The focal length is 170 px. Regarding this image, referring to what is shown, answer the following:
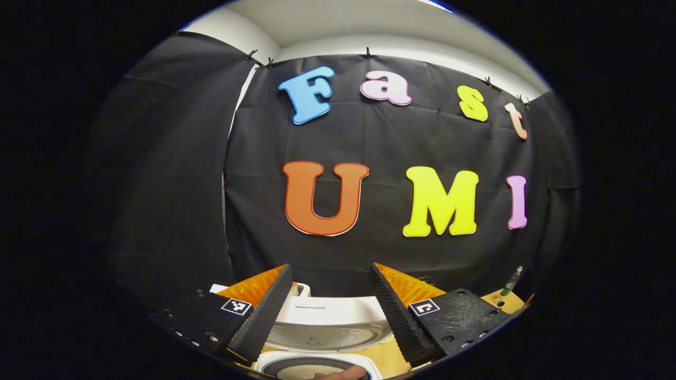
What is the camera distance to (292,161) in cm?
61.8

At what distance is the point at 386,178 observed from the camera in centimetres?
57.1

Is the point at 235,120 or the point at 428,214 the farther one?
the point at 235,120

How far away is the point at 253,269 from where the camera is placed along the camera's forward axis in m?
0.59

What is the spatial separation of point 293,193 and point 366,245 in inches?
13.05

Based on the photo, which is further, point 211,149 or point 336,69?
point 336,69

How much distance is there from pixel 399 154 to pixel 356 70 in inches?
20.79

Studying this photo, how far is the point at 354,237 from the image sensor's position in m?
0.56

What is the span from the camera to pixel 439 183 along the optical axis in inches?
21.01

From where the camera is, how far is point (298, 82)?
633 mm

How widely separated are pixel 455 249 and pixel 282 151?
0.81 meters

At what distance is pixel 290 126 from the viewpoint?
0.63 metres

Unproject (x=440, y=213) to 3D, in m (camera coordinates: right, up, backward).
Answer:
(0.373, -0.086, -0.525)

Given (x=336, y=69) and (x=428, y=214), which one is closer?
(x=428, y=214)

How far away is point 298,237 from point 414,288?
0.54m

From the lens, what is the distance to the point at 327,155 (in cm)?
60.4

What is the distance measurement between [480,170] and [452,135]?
198mm

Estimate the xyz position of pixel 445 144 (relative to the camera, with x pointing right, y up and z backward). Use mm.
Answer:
(429, 215, -543)

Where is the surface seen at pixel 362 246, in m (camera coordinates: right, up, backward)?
(0.086, -0.212, -0.554)

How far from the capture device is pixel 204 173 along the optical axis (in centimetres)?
49.3

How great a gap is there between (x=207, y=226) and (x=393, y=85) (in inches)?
40.64
